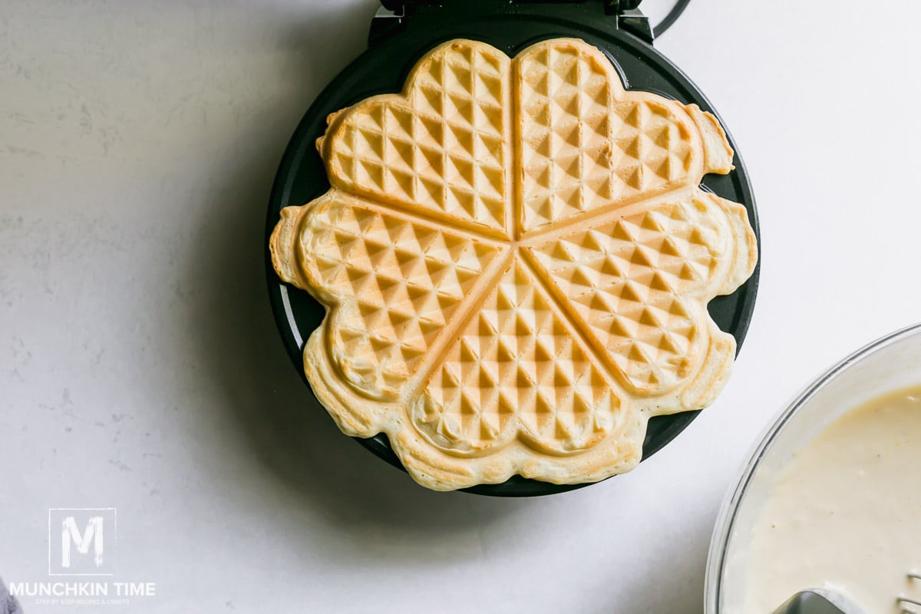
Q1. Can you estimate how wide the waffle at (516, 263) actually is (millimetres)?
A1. 195 millimetres

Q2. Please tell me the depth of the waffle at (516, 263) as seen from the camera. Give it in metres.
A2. 0.456 metres

